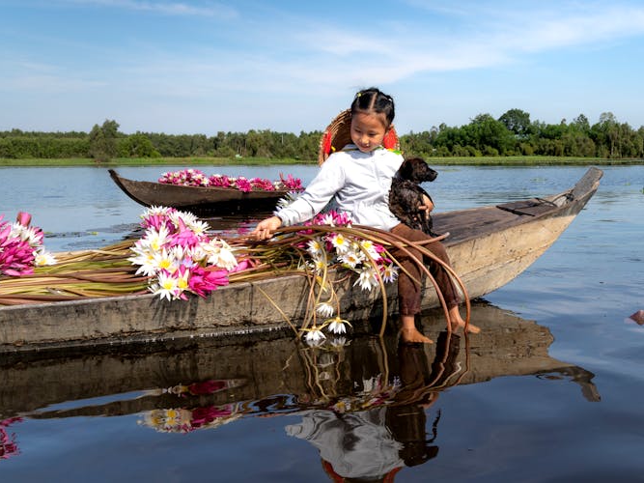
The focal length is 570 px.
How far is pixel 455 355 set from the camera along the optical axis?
11.7ft

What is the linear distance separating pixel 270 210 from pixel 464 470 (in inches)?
477

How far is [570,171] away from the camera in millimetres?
36948

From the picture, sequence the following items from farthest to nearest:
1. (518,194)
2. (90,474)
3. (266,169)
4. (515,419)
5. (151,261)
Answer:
(266,169) → (518,194) → (151,261) → (515,419) → (90,474)

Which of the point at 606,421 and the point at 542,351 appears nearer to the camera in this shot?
the point at 606,421

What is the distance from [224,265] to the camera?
12.3 feet

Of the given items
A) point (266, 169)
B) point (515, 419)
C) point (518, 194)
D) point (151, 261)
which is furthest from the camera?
point (266, 169)

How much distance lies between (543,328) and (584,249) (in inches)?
163

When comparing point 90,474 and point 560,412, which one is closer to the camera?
point 90,474

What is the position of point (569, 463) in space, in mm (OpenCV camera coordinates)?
(947, 849, 2171)

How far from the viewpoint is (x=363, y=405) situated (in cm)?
273

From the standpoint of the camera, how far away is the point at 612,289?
526cm

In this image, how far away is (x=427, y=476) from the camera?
208cm

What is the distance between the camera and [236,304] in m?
3.74

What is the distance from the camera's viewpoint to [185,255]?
3.59 metres

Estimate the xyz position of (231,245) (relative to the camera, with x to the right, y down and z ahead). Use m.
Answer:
(-0.66, 0.03, 4.18)

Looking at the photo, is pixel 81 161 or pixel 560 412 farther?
pixel 81 161

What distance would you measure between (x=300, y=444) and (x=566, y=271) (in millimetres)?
4787

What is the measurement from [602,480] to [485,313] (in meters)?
2.59

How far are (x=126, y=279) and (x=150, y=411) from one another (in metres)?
1.15

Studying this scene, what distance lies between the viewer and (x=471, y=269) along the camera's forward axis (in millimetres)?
4546

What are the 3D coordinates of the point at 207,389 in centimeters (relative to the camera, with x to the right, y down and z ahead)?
(-62, 79, 306)

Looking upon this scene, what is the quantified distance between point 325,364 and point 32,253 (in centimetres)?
218
